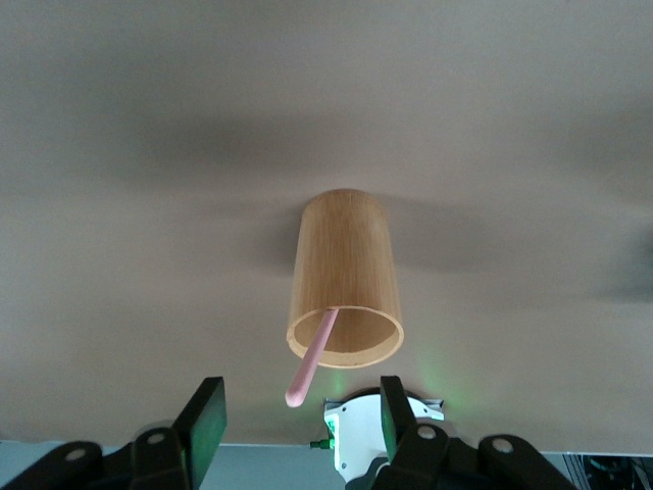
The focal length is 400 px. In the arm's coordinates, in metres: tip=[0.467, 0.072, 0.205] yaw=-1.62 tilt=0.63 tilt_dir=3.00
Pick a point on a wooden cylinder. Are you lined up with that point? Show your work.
Wooden cylinder: pixel (343, 262)
Spot straight below the gripper: (329, 145)
Gap right in the image: about 0.015 m
Gap up in the image: about -0.053 m
Image right, in the arm's axes = (cos(yaw), sin(yaw)) = (cos(-1.62), sin(-1.62)) = (-0.049, -0.999)
Image up, in the arm's axes = (-sin(yaw), cos(yaw)) = (0.999, -0.049)
Move = gap right * image right + gap up * image up = 0.015 * (-0.049, -0.999) + (-0.053) * (0.999, -0.049) = (-0.054, -0.012) m
New position = tip + move = (0.467, 0.072) + (-0.054, -0.012) = (0.413, 0.060) m
Distance to move = sqrt((-0.054)^2 + (-0.012)^2) = 0.055 m
Lined up (within 0.02 m)? 0.055 >= 0.02, so no
